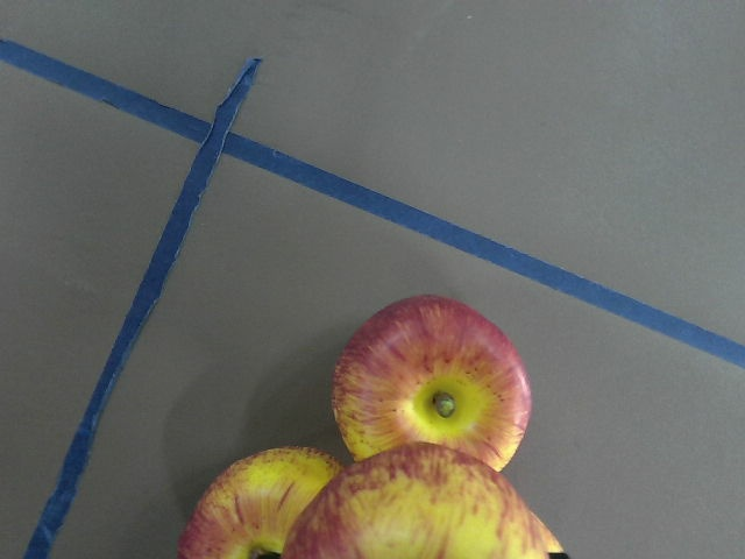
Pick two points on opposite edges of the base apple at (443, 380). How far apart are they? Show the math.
Physical span ≈ 7.5 cm
Opposite edges: (334, 373), (529, 387)
Apparent span = √((529 − 334)² + (387 − 373)²) = 196 px
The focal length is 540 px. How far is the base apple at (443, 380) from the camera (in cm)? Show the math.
Distance = focal length × physical span ÷ apparent span = 540 × 7.5 ÷ 196 = 20.7 cm
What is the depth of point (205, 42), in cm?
23.7
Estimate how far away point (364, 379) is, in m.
0.198
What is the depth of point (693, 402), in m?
0.251
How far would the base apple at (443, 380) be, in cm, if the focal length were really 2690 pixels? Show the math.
Distance = focal length × physical span ÷ apparent span = 2690 × 7.5 ÷ 196 = 102.9 cm
